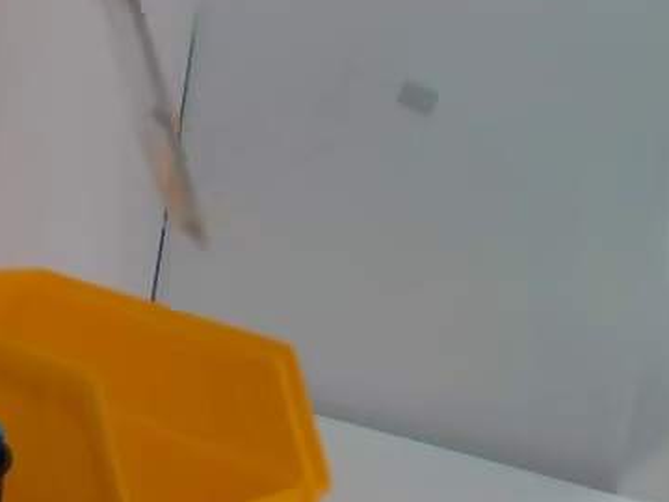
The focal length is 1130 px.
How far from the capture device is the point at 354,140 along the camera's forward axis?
88.5cm

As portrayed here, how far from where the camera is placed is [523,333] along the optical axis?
2.797ft

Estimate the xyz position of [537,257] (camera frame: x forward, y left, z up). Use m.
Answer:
(0.847, -0.152, -0.005)

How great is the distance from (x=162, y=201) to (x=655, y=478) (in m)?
1.986

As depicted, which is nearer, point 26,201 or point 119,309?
point 119,309

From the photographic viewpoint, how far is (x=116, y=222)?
86.5 cm

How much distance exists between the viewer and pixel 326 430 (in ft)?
2.822

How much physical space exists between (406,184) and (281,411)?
14.28 inches

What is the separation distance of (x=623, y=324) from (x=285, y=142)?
0.296m

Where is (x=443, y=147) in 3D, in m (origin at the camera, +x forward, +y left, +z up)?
(0.864, -0.083, 0.079)

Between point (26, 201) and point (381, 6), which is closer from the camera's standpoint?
point (26, 201)

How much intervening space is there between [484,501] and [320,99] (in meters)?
0.335

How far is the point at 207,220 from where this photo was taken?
3.044ft

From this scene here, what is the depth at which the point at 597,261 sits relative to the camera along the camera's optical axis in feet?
2.738

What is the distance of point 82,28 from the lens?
76.7cm

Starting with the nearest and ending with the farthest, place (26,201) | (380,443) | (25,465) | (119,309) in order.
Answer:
(25,465), (119,309), (26,201), (380,443)

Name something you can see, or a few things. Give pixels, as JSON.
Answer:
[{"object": "trash can", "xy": [129, 465]}, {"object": "clear ruler", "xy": [142, 62]}]

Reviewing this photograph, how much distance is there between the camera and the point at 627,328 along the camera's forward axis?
0.830 m
